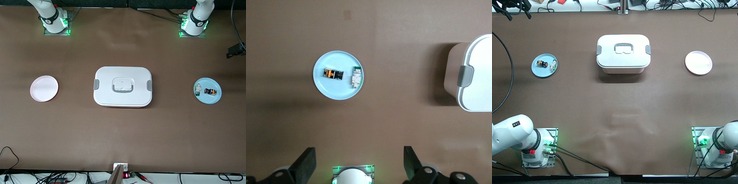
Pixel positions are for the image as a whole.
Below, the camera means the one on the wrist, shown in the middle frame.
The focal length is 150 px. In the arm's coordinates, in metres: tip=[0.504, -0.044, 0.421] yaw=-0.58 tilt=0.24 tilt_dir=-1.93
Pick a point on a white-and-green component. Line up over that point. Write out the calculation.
White-and-green component: at (356, 76)
Where the gripper would land: (361, 75)
Error right in the picture ≈ -0.019 m
Error up in the picture ≈ 0.001 m
Picture right, in the arm's axes = (cos(yaw), sin(yaw)) = (cos(-0.58), sin(-0.58)) = (0.836, -0.548)
Picture up, in the arm's axes = (-sin(yaw), cos(yaw)) = (0.548, 0.836)
Move = error right * picture right + error up * picture up = -0.019 * (0.836, -0.548) + 0.001 * (0.548, 0.836) = (-0.015, 0.011) m
New position = tip + move = (0.504, -0.044) + (-0.015, 0.011) = (0.489, -0.033) m
Distance to move = sqrt((-0.015)^2 + 0.011^2) = 0.019 m
Lined up before the move (within 0.02 m)? 0.019 < 0.02, so yes
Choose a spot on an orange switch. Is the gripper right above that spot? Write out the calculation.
Orange switch: at (331, 74)
Where the gripper would land: (361, 75)
Error right in the picture ≈ -0.107 m
Error up in the picture ≈ 0.011 m
Picture right, in the arm's axes = (cos(yaw), sin(yaw)) = (cos(-0.58), sin(-0.58)) = (0.836, -0.548)
Picture up, in the arm's axes = (-sin(yaw), cos(yaw)) = (0.548, 0.836)
Move = error right * picture right + error up * picture up = -0.107 * (0.836, -0.548) + 0.011 * (0.548, 0.836) = (-0.083, 0.068) m
New position = tip + move = (0.504, -0.044) + (-0.083, 0.068) = (0.421, 0.024) m
Distance to move = sqrt((-0.083)^2 + 0.068^2) = 0.107 m
Lined up (within 0.02 m)? 0.107 >= 0.02, so no
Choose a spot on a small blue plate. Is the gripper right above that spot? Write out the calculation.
Small blue plate: at (332, 88)
Where the gripper would land: (361, 75)
Error right in the picture ≈ -0.113 m
Error up in the picture ≈ -0.050 m
Picture right, in the arm's axes = (cos(yaw), sin(yaw)) = (cos(-0.58), sin(-0.58)) = (0.836, -0.548)
Picture up, in the arm's axes = (-sin(yaw), cos(yaw)) = (0.548, 0.836)
Move = error right * picture right + error up * picture up = -0.113 * (0.836, -0.548) + (-0.050) * (0.548, 0.836) = (-0.122, 0.020) m
New position = tip + move = (0.504, -0.044) + (-0.122, 0.020) = (0.382, -0.024) m
Distance to move = sqrt((-0.122)^2 + 0.020^2) = 0.124 m
Lined up (within 0.02 m)? 0.124 >= 0.02, so no
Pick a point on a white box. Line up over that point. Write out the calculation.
White box: at (472, 76)
Where the gripper would land: (361, 75)
Error right in the picture ≈ 0.335 m
Error up in the picture ≈ 0.014 m
Picture right, in the arm's axes = (cos(yaw), sin(yaw)) = (cos(-0.58), sin(-0.58)) = (0.836, -0.548)
Picture up, in the arm's axes = (-sin(yaw), cos(yaw)) = (0.548, 0.836)
Move = error right * picture right + error up * picture up = 0.335 * (0.836, -0.548) + 0.014 * (0.548, 0.836) = (0.288, -0.172) m
New position = tip + move = (0.504, -0.044) + (0.288, -0.172) = (0.792, -0.216) m
Distance to move = sqrt(0.288^2 + (-0.172)^2) = 0.335 m
Lined up before the move (within 0.02 m)? 0.335 >= 0.02, so no
